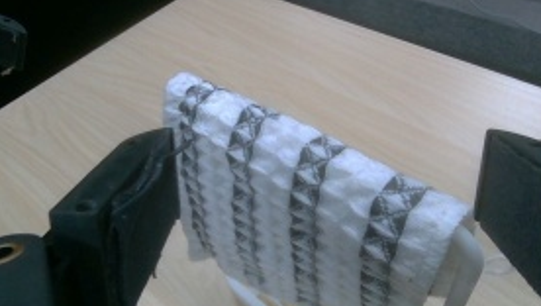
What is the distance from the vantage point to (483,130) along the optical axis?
0.40 m

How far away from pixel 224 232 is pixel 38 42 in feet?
3.82

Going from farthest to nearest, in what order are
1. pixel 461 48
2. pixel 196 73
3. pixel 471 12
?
pixel 471 12
pixel 461 48
pixel 196 73

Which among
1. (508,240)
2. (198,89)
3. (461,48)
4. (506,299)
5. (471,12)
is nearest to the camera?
(508,240)

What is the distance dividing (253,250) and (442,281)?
3.71 inches

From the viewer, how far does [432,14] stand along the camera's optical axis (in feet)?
5.07

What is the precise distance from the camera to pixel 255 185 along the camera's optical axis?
0.18m

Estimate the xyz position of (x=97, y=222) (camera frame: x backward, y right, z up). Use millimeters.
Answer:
(-65, -26, -10)

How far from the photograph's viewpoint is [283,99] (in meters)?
0.47

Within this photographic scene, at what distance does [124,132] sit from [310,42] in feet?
0.81

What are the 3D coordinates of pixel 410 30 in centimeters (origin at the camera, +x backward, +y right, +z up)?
(-150.2, 51.1, 44.7)

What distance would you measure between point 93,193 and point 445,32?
1.60 metres

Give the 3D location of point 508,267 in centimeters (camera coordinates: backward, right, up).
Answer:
(-31.2, 17.6, -8.4)

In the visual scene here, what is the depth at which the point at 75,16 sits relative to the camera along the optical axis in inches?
47.36

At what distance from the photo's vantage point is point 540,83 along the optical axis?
1256 mm

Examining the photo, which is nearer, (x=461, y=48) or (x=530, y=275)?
(x=530, y=275)

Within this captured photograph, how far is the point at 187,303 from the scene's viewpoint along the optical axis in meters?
0.34

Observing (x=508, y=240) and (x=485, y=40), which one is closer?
(x=508, y=240)

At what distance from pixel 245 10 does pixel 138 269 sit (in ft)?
1.84

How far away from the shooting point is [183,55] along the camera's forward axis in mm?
543

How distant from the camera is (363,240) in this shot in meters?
0.15

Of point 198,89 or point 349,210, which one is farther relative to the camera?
point 198,89

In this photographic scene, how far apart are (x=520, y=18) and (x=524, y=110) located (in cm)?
131.3
